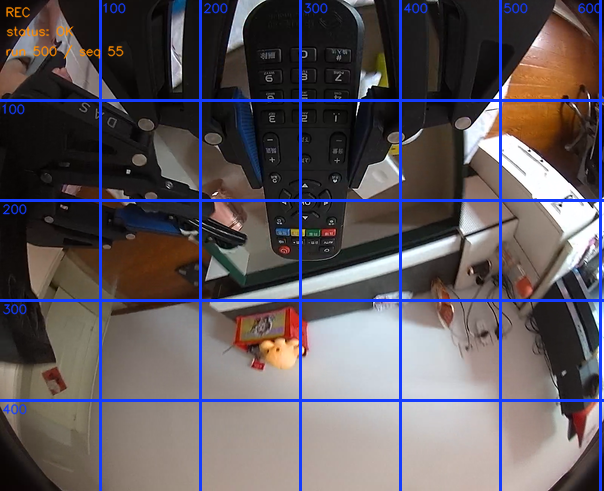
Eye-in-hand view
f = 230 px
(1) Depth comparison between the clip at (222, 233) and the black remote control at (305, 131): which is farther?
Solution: The clip.
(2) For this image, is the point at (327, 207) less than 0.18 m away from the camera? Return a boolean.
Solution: True
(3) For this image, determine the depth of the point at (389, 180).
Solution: 0.211 m.
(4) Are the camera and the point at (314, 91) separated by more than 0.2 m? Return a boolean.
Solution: False
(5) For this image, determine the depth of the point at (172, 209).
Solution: 0.117 m.
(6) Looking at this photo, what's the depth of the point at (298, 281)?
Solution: 0.939 m.
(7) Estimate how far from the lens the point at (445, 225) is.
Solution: 0.231 m.
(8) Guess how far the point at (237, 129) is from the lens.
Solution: 0.074 m.
